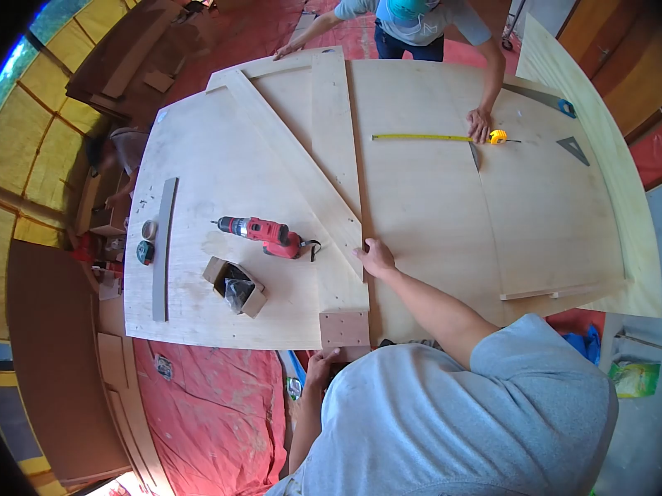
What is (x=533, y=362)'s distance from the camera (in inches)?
7.56

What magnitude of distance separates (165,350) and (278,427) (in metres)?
1.070

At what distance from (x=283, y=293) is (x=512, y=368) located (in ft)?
2.241

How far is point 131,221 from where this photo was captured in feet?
3.045

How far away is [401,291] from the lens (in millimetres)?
546

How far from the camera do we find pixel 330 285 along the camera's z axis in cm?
76.7

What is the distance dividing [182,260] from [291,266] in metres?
0.463

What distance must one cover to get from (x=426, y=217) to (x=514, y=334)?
0.572m

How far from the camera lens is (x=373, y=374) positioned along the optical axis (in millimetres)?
405

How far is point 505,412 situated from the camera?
16.1 cm

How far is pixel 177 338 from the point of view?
2.621 ft

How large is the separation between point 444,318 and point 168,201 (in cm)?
106.7

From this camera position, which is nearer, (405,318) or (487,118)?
(405,318)

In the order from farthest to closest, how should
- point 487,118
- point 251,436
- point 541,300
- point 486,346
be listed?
point 251,436 > point 487,118 > point 541,300 > point 486,346

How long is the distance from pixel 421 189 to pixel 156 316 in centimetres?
110.8

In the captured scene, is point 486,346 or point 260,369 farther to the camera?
point 260,369

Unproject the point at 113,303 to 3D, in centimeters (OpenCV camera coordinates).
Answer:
(-201.4, 47.5, 165.8)

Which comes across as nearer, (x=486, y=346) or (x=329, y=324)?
(x=486, y=346)

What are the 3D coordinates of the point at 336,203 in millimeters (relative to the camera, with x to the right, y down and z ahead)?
(16, -138, 792)

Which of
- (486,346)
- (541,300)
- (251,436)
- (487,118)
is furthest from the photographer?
(251,436)

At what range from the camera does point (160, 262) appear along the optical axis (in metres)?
0.857

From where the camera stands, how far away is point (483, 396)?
19.9cm

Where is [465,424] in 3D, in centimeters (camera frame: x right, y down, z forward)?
(13.1, 17.6, 18.2)
